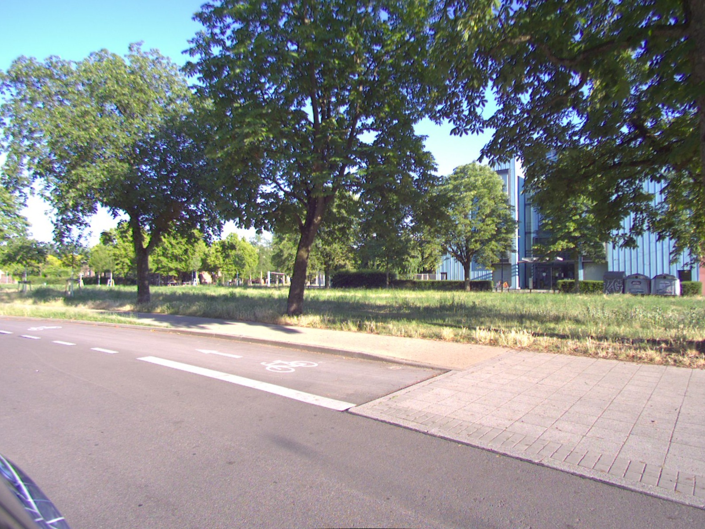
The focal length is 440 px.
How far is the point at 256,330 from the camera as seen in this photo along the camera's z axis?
11010mm

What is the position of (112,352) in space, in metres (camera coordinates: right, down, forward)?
(-4.62, 1.66, 8.65)

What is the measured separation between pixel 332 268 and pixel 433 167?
106 feet

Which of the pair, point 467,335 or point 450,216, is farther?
point 450,216

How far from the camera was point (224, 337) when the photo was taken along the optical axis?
33.0ft

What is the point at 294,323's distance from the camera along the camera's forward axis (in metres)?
12.1

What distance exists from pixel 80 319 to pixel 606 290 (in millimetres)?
30491

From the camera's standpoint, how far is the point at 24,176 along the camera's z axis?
53.0ft

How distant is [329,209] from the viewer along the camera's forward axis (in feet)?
49.0

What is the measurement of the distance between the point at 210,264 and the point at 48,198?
61237 millimetres

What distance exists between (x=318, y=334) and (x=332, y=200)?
4.60 metres

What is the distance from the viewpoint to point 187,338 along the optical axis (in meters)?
10.6

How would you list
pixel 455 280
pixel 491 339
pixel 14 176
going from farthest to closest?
pixel 455 280, pixel 14 176, pixel 491 339

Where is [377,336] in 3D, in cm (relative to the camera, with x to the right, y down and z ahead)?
(56, 152, 957)

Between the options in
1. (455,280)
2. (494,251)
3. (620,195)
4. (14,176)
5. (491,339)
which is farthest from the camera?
(455,280)

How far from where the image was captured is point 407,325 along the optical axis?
10764 millimetres

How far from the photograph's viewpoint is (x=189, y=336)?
1091cm

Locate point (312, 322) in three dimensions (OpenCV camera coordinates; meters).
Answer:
(-1.07, 1.52, 11.99)

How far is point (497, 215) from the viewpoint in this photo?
111 feet

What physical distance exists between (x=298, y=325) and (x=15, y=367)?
19.4 ft

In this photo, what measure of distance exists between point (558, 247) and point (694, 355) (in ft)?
80.6

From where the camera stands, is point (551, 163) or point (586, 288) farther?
point (586, 288)

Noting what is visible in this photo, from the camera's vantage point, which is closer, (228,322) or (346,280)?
(228,322)
